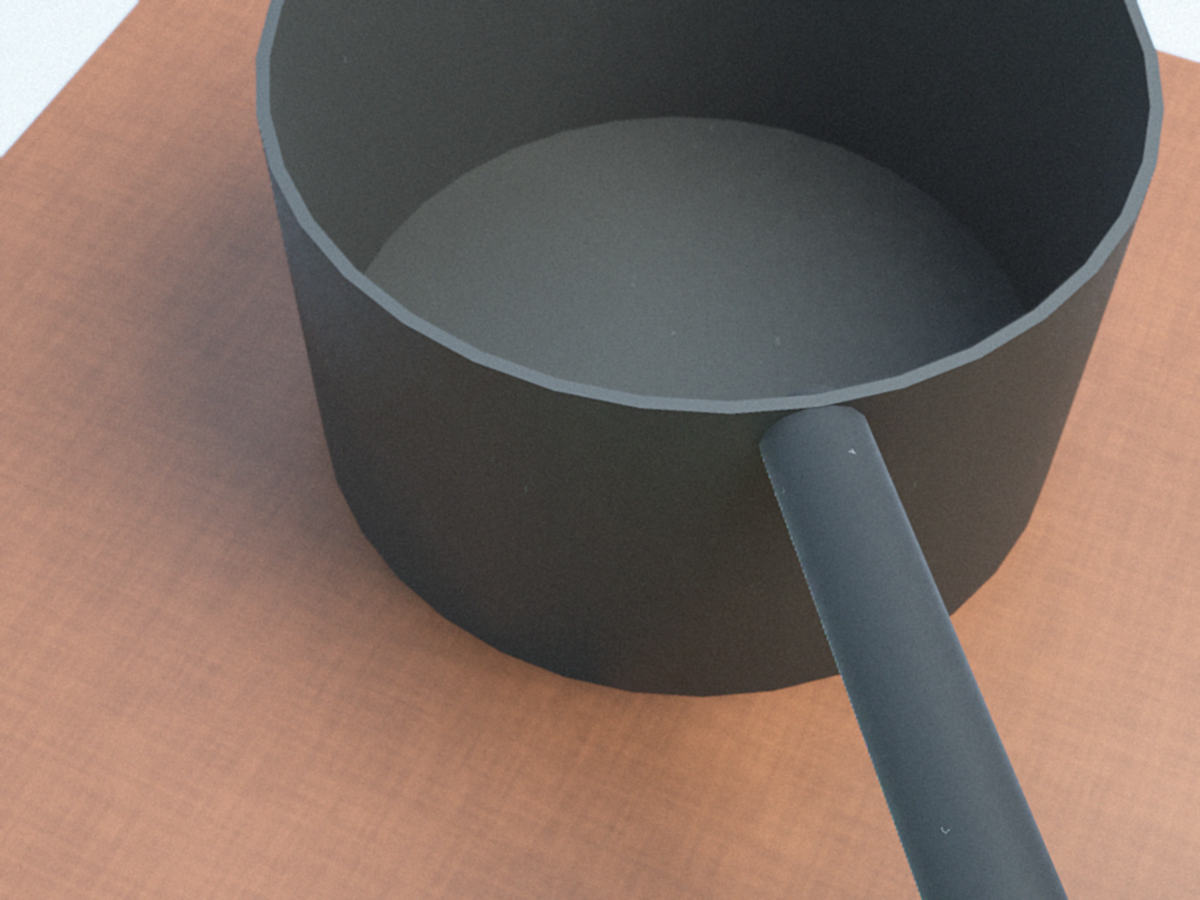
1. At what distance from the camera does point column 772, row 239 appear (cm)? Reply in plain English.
Close to 57.9 cm.
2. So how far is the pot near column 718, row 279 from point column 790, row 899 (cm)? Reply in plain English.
It's about 18.0 cm.
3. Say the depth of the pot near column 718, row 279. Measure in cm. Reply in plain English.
The pot near column 718, row 279 sits about 57.0 cm away.
